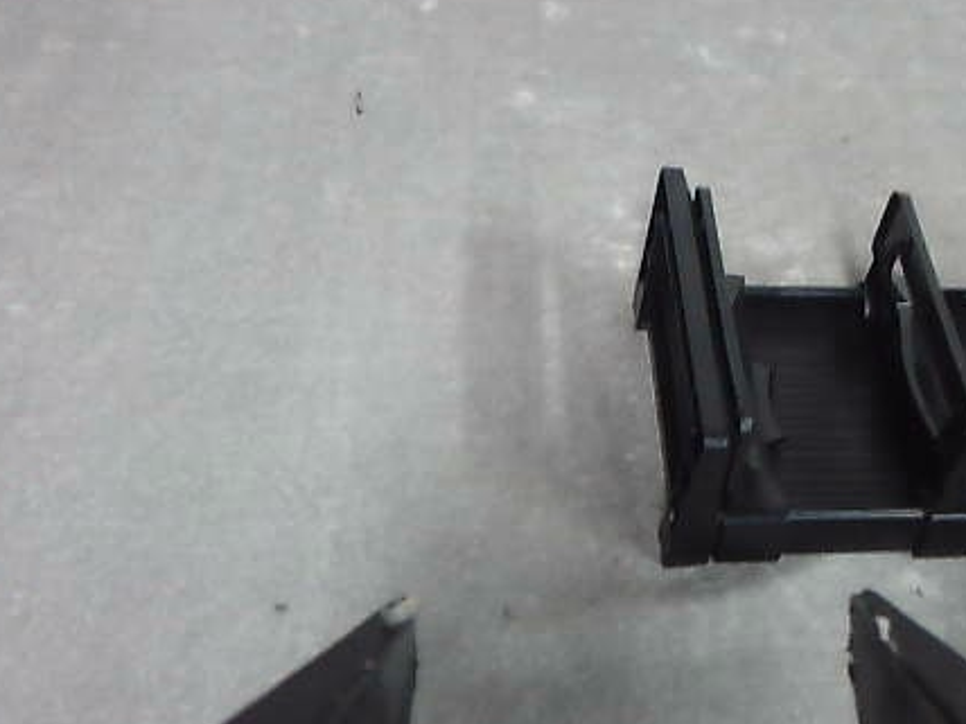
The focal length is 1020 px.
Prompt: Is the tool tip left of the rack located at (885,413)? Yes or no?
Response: yes

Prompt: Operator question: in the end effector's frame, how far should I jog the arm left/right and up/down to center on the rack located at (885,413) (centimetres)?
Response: Move 9.8 centimetres right and 8.3 centimetres down.

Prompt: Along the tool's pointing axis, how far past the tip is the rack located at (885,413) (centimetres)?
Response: Around 27.0 centimetres forward.

